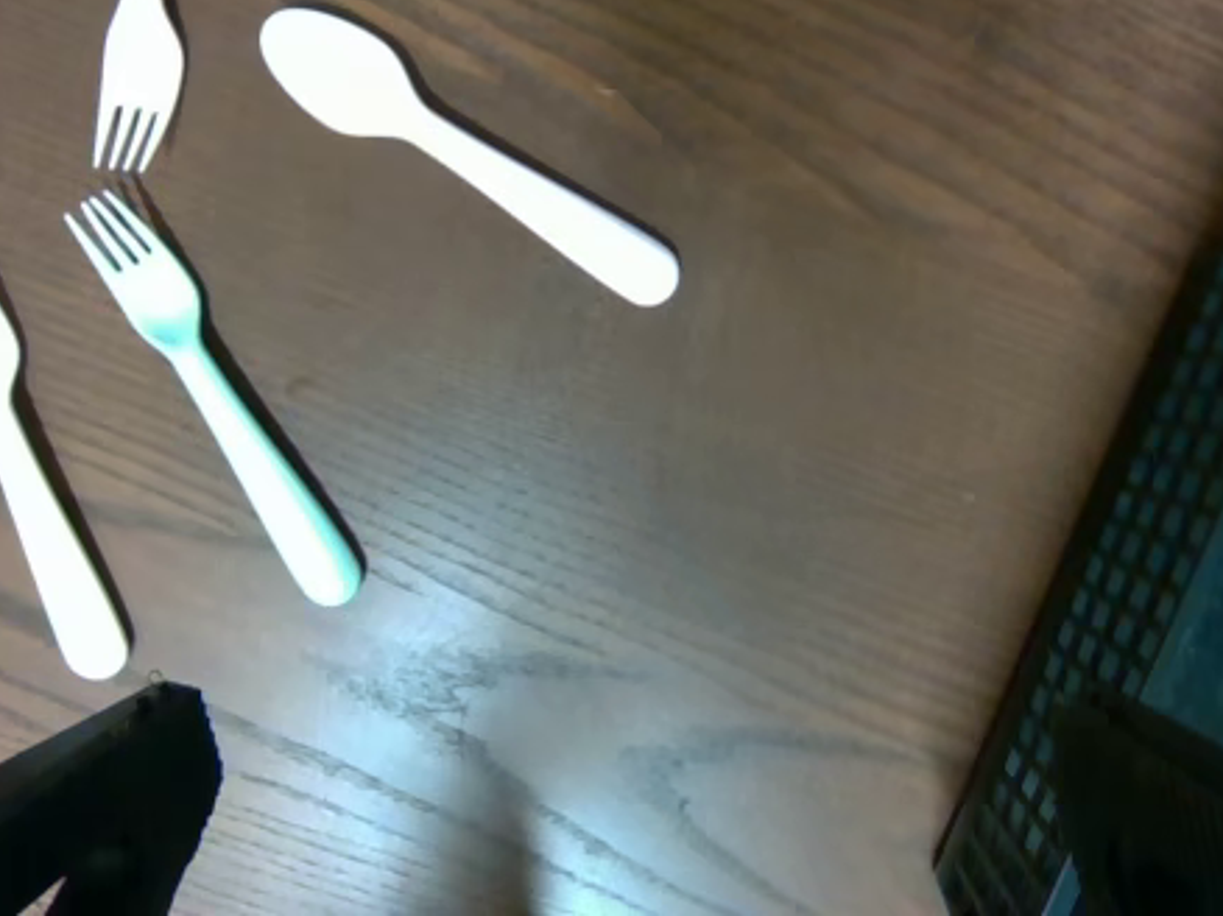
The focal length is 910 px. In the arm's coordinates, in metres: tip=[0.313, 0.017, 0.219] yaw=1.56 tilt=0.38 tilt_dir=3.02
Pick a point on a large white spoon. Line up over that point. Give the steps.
Large white spoon: at (333, 62)
Spot straight below the gripper: (592, 461)
Offset right in the image ≈ -0.087 m
Offset up in the image ≈ 0.136 m
Image right, in the arm's axes = (cos(yaw), sin(yaw)) = (cos(1.56), sin(1.56)) = (0.011, 1.000)
Image up, in the arm's axes = (-sin(yaw), cos(yaw)) = (-1.000, 0.011)
Move = offset right · image right + offset up · image up = -0.087 · (0.011, 1.000) + 0.136 · (-1.000, 0.011) = (-0.137, -0.086) m
New position = tip + move = (0.313, 0.017) + (-0.137, -0.086) = (0.176, -0.069) m
Distance to move = √((-0.137)² + (-0.086)²) = 0.162 m
Lined up before the move (within 0.02 m)? 0.162 ≥ 0.02, so no
